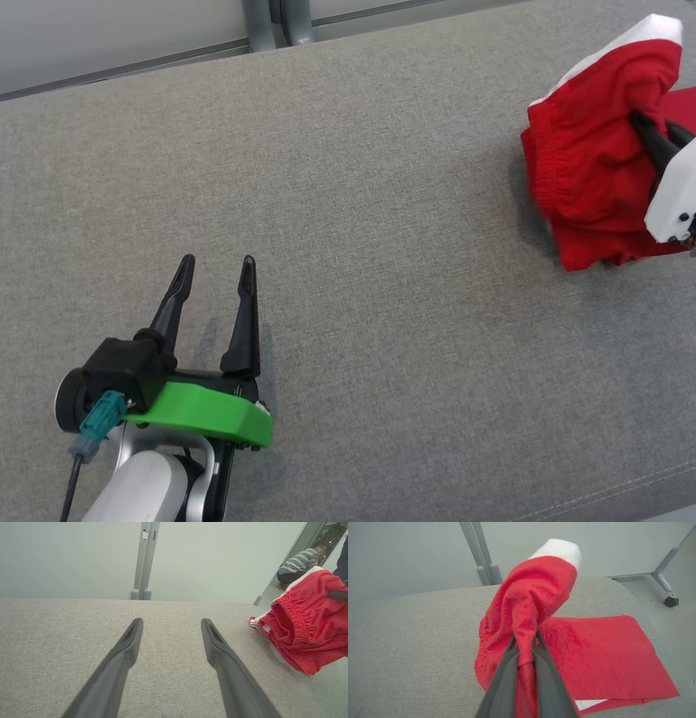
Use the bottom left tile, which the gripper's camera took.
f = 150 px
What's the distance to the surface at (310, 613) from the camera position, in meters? 0.26m
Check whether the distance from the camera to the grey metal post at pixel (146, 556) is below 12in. no
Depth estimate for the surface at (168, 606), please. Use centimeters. 36cm
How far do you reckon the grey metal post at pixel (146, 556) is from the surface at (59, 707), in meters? 0.56m
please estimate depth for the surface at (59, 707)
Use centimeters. 14cm
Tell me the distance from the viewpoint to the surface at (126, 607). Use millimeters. 313mm
